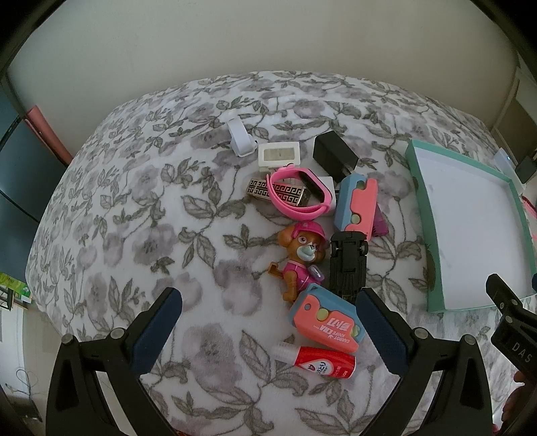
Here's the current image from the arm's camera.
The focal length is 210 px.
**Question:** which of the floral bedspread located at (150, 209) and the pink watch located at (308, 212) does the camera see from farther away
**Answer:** floral bedspread

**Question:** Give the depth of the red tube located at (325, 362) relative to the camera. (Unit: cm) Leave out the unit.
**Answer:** 14.1

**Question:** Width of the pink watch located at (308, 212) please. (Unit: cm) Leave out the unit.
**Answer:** 5.0

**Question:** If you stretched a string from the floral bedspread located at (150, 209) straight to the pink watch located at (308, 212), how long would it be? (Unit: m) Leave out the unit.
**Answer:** 0.219

